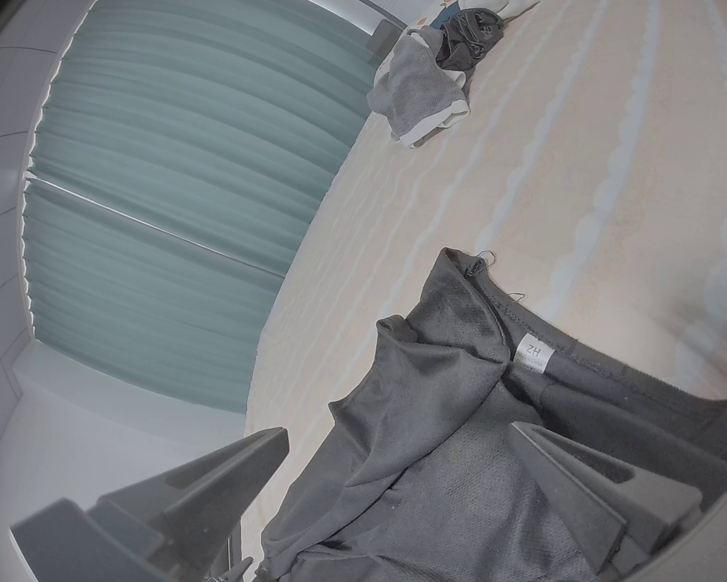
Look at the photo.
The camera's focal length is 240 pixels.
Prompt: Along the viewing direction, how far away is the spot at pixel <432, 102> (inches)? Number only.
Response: 11.5

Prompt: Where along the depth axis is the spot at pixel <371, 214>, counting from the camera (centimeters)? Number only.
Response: 42.5

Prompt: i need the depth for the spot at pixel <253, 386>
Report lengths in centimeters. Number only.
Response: 113.1

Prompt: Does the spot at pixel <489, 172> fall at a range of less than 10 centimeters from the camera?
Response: no

